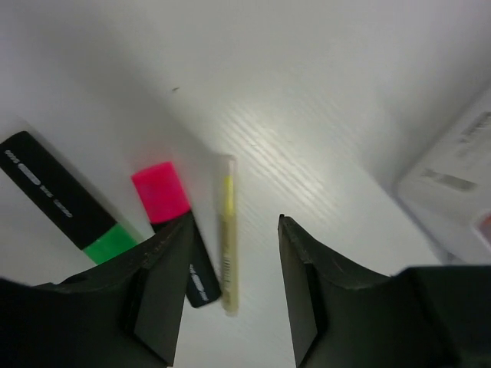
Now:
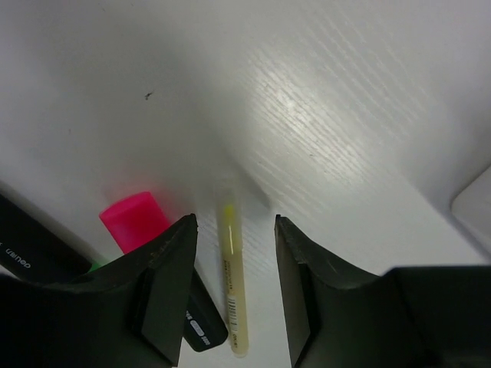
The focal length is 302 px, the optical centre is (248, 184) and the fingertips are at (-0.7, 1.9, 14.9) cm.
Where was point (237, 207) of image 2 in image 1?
[235, 179]
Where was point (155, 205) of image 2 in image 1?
[174, 171]
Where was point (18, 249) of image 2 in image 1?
[63, 201]
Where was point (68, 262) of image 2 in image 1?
[100, 215]
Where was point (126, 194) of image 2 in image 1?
[151, 162]
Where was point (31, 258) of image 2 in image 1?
[72, 209]
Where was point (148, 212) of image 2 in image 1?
[170, 174]
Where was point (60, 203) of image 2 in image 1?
[98, 166]
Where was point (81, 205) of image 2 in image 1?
[114, 170]
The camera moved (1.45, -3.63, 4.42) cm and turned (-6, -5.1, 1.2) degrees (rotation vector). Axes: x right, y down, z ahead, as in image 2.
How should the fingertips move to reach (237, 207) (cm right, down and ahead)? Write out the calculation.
In image 1: (235, 179)
Lens distortion: small
With the camera's turn undone = (235, 179) rotated by (6, 5.1, -1.2) degrees = (261, 147)
Shift in y = 147 - 207 = -60 px
Pixels from centre = 147 - 184 = -37 px
Depth = (focal length * move down - pixels from centre * move ahead) / shift = (302 * (-3.63) - (-37) * 4.42) / (-60) = (-1096.26 - (-163.54)) / (-60) = -932.72 / (-60) = 15.5 cm
Right of the camera = (x - centre x) * depth / focal length = (237 - 248) * 15.5 / 302 = -0.6 cm
Down from the camera = (y - centre y) * depth / focal length = (207 - 184) * 15.5 / 302 = 1.2 cm
Offset = (right, down, depth) - fingertips = (-0.6, 1.2, 15.5) - (-0.7, 1.9, 14.9) = (0.1, -0.7, 0.6) cm
Is that point where the fingertips would close? maybe
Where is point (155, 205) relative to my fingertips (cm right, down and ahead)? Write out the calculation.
In image 1: (174, 171)
Lens distortion: small
With the camera's turn undone = (174, 171) rotated by (6, 5.1, -1.2) degrees = (201, 141)
Shift in y = 141 - 205 = -64 px
Pixels from centre = 141 - 184 = -43 px
Depth = (focal length * move down - pixels from centre * move ahead) / shift = (302 * (-3.63) - (-43) * 4.42) / (-64) = (-1096.26 - (-190.06)) / (-64) = -906.2 / (-64) = 14.2 cm
Right of the camera = (x - centre x) * depth / focal length = (155 - 248) * 14.2 / 302 = -4.4 cm
Down from the camera = (y - centre y) * depth / focal length = (205 - 184) * 14.2 / 302 = 1.0 cm
Offset = (right, down, depth) - fingertips = (-4.4, 1.0, 14.2) - (-0.7, 1.9, 14.9) = (-3.7, -0.9, -0.7) cm
Is that point where the fingertips would close? maybe
